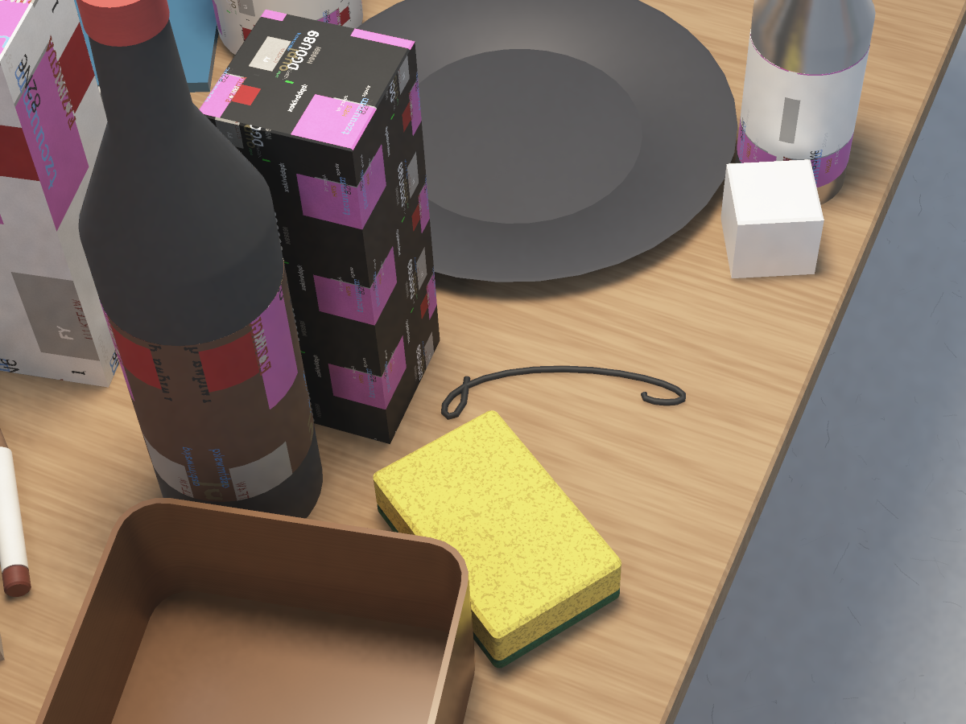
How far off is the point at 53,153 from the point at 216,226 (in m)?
0.14

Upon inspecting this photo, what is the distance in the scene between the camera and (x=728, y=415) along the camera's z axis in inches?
32.67

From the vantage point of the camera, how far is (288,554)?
73.2cm

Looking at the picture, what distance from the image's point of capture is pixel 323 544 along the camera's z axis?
0.72 m

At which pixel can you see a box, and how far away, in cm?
[342, 207], 70.0 cm

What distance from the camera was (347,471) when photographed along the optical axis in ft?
2.68

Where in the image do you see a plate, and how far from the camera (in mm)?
(560, 131), 951 mm

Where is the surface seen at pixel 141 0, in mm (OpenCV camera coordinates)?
(-115, -121, 572)

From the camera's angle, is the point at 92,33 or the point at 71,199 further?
the point at 71,199

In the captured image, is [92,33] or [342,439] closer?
[92,33]

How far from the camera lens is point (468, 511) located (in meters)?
0.77

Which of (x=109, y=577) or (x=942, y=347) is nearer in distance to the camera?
(x=109, y=577)

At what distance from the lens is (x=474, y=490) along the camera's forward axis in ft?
2.53

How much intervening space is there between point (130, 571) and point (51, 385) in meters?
0.16

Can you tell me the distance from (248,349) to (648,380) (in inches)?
9.19

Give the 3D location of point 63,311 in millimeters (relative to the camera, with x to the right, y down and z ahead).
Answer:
(-199, -24, 810)

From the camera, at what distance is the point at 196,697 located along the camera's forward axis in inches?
29.17

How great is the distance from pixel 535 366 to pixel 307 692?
0.674 ft

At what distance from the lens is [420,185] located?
30.24 inches
